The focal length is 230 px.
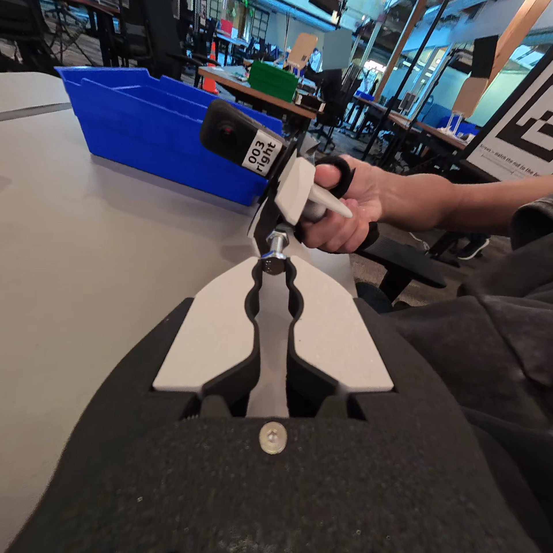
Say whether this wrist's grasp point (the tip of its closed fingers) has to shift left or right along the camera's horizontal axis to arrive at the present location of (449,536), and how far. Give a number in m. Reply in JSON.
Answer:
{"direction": "right", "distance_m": 0.029}

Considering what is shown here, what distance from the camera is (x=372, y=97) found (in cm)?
492.1

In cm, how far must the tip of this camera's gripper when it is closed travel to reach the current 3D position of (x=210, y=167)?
28.1

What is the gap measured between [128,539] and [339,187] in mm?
225

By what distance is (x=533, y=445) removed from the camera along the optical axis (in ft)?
0.53

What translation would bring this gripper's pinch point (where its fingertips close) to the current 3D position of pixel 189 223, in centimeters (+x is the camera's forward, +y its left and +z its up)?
(17.5, 11.8, 6.3)

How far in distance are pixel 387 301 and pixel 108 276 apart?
0.44m

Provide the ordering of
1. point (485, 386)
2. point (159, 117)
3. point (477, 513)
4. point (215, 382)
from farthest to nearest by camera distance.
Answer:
point (159, 117) > point (485, 386) > point (215, 382) > point (477, 513)

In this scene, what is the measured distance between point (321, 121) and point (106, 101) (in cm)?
357.3

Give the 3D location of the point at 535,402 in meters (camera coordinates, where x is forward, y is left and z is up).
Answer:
(0.200, -0.223, -0.108)

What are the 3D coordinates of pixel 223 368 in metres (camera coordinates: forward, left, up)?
(0.067, 0.015, -0.027)

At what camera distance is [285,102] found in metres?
1.42

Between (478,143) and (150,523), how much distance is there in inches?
35.97

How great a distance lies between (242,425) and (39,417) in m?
0.17

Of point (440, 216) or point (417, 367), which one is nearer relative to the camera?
point (417, 367)

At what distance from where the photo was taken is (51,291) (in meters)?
0.20

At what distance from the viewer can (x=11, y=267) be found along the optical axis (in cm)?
20.2

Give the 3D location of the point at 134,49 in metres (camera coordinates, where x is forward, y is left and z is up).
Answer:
(2.512, 1.542, 2.459)

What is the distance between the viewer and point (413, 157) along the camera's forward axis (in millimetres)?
3026

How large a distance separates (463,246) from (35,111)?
10.247ft

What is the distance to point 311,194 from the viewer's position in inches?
6.13

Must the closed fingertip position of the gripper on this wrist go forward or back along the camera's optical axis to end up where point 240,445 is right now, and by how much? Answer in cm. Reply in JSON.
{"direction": "back", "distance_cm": 9.5}

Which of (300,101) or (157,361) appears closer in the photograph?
(157,361)

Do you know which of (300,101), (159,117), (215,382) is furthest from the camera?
(300,101)

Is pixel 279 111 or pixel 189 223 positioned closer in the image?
pixel 189 223

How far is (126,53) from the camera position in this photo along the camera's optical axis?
8.015 feet

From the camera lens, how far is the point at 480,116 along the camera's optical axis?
12.484ft
